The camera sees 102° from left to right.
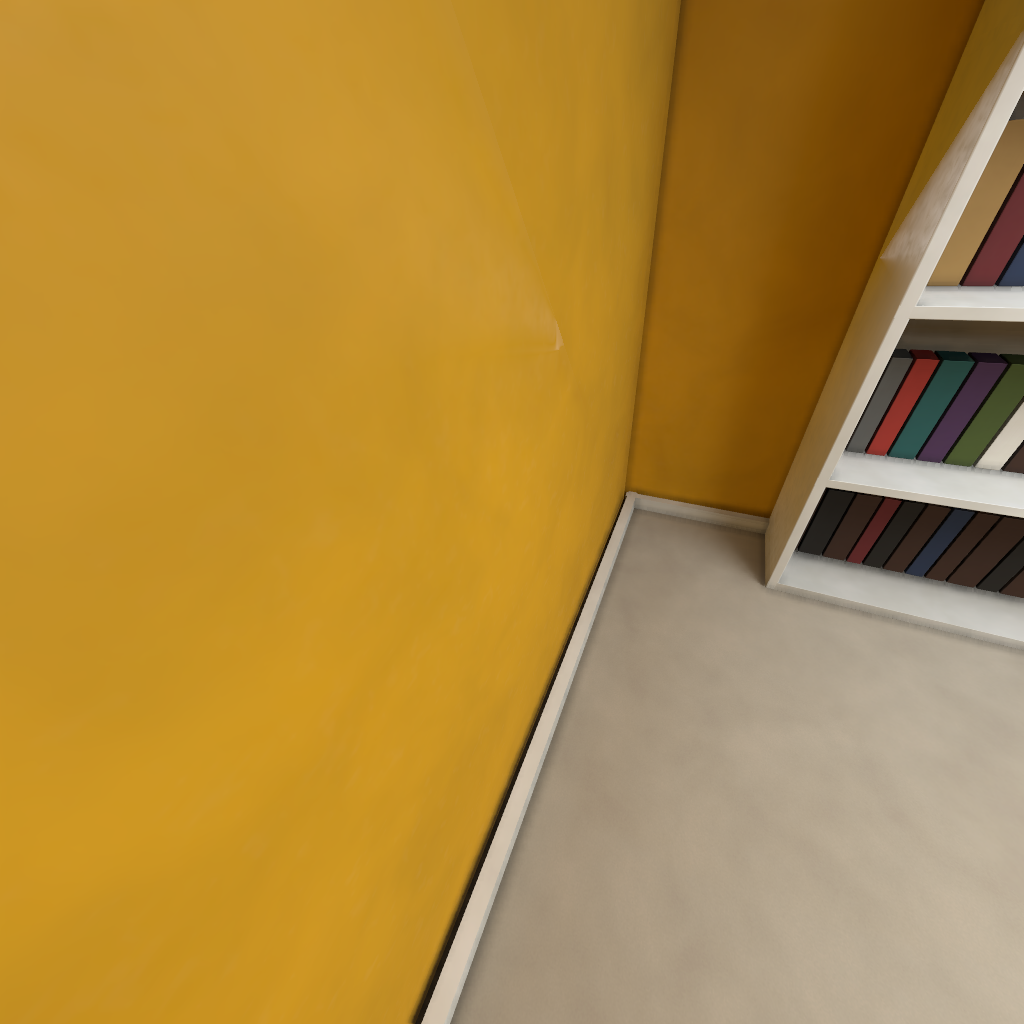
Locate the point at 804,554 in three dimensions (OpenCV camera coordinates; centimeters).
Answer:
(145.1, 21.1, 202.9)

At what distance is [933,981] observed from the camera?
100.8 centimetres

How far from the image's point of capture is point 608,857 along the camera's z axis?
1.24 metres

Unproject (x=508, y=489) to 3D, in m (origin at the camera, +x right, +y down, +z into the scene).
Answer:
(-0.007, -0.047, 0.853)

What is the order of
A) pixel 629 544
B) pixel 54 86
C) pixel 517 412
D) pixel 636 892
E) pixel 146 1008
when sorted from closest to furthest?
pixel 54 86
pixel 146 1008
pixel 517 412
pixel 636 892
pixel 629 544

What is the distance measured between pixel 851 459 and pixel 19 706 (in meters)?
2.17

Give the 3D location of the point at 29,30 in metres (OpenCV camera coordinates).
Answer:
(-0.233, -0.232, 0.197)

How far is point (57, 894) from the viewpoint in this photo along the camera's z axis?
281 millimetres

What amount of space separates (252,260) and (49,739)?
0.35 meters

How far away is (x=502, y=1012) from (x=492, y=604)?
1.06 meters

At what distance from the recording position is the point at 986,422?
1425mm

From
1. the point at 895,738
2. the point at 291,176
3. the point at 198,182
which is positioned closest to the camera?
the point at 198,182

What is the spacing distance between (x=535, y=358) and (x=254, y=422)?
24.19 inches

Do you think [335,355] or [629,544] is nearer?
[335,355]

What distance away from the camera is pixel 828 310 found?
5.267 feet

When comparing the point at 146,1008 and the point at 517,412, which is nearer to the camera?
the point at 146,1008

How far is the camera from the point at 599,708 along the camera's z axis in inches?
62.27

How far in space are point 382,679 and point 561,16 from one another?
3.472ft

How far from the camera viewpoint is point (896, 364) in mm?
1432

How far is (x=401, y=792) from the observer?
70.3cm

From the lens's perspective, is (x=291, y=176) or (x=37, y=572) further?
(x=291, y=176)

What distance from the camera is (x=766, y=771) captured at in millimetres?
1377

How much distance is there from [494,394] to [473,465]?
0.428 feet
